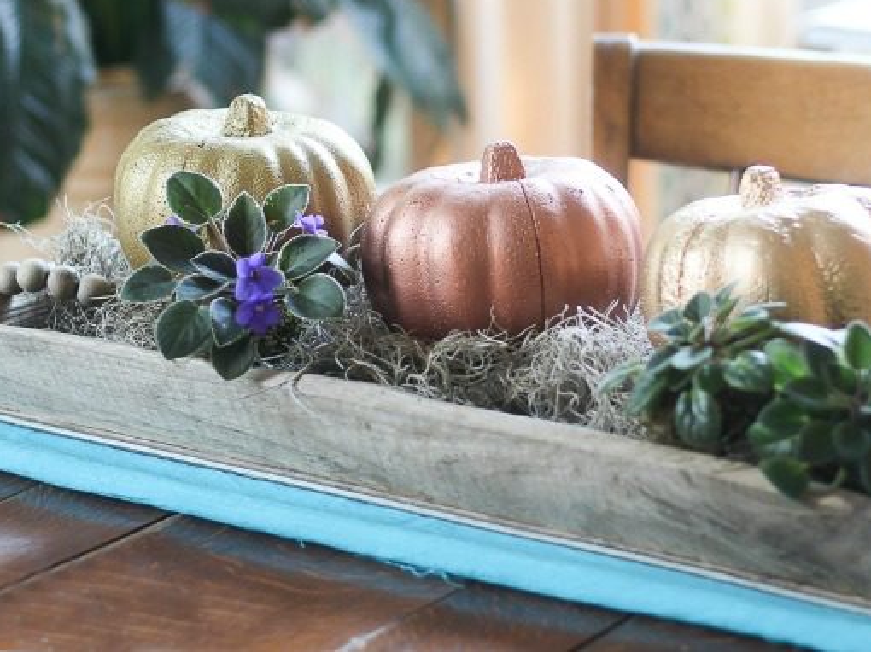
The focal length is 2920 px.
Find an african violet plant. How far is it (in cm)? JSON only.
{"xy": [806, 400], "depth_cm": 149.6}
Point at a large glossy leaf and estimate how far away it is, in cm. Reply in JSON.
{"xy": [9, 99], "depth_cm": 290.9}
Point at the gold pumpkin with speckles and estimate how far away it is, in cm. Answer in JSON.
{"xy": [793, 251], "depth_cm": 160.8}
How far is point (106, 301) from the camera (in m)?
1.75
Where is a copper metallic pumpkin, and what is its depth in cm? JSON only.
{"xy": [499, 244], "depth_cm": 167.4}
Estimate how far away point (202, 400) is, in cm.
165.9
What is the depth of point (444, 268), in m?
1.68
